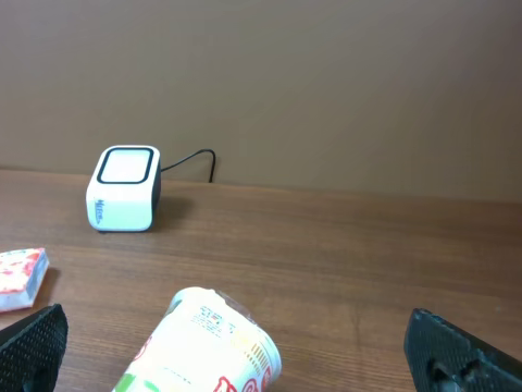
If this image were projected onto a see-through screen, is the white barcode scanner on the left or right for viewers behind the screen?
Right.
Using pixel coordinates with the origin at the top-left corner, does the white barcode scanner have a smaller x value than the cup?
Yes.
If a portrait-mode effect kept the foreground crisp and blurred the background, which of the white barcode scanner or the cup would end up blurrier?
The white barcode scanner.
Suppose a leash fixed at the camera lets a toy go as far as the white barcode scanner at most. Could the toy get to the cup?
Yes.
